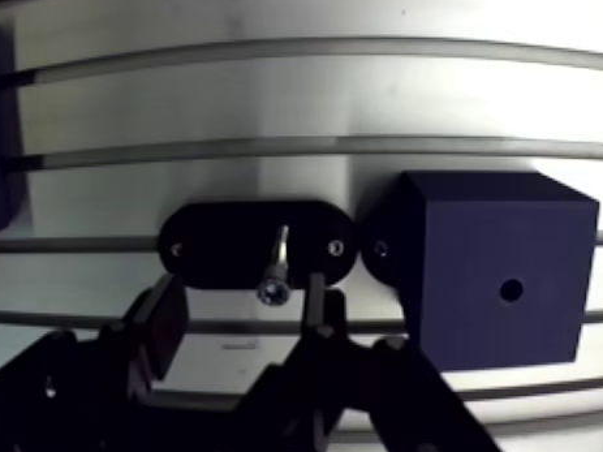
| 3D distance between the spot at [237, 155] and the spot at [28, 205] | 13.4 cm |
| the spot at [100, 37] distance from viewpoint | 23.9 cm |
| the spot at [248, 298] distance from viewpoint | 27.3 cm |
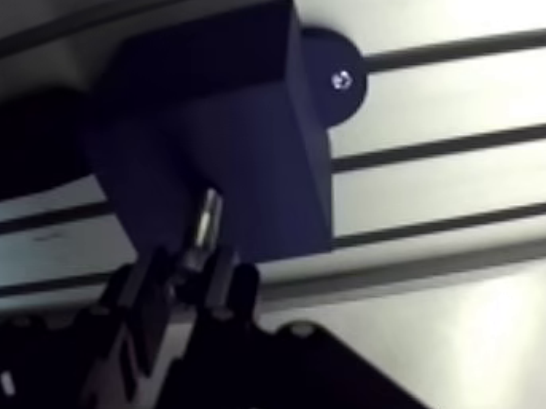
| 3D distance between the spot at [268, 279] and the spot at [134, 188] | 14.8 cm |
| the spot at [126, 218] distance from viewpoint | 21.9 cm |
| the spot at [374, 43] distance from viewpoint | 24.6 cm |
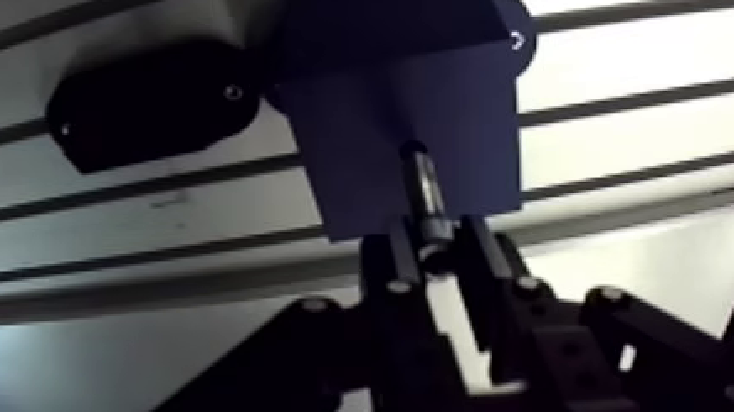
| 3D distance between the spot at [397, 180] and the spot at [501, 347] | 9.7 cm |
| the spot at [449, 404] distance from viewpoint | 9.5 cm |
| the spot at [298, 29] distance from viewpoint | 22.1 cm |
